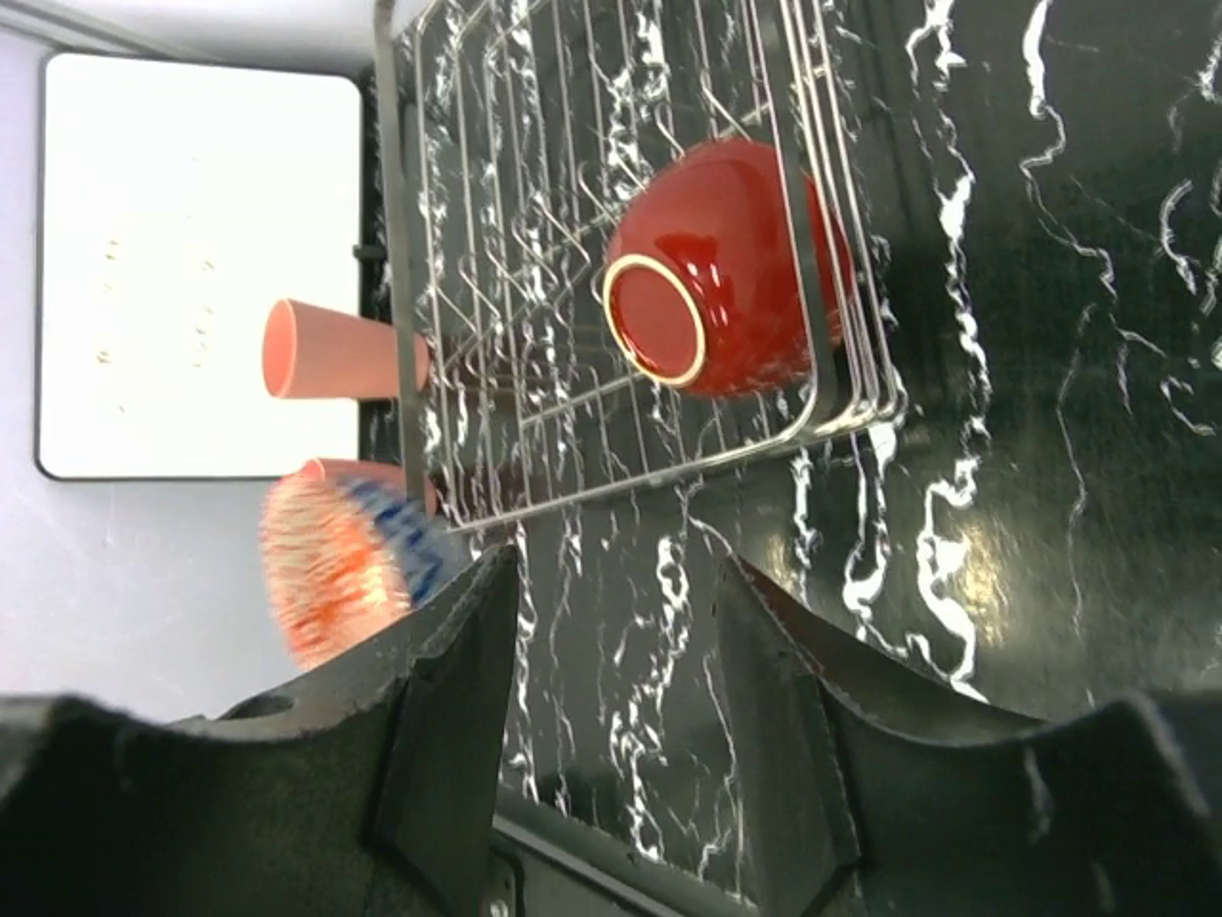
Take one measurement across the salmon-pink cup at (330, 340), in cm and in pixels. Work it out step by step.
Actual size ~ 7.2 cm
Opposite edges: (330, 310), (330, 396)
Size in the image = 396 - 310 = 86 px
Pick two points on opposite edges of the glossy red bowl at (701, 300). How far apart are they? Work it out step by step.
Actual size ~ 10.0 cm
Opposite edges: (679, 161), (718, 394)
Size in the image = sqrt((718 - 679)**2 + (394 - 161)**2) = 236 px
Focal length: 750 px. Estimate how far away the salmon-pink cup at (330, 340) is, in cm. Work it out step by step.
Depth = focal length * actual size / size in the image = 750 * 7.2 / 86 = 62.8 cm
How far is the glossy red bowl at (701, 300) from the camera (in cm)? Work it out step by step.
Depth = focal length * actual size / size in the image = 750 * 10.0 / 236 = 31.8 cm
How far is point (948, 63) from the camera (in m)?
0.340
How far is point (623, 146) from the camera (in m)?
0.502
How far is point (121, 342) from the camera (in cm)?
70.8
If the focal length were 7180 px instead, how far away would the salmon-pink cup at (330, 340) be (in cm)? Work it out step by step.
Depth = focal length * actual size / size in the image = 7180 * 7.2 / 86 = 601.1 cm
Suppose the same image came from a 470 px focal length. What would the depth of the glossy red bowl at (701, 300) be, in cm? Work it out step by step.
Depth = focal length * actual size / size in the image = 470 * 10.0 / 236 = 19.9 cm
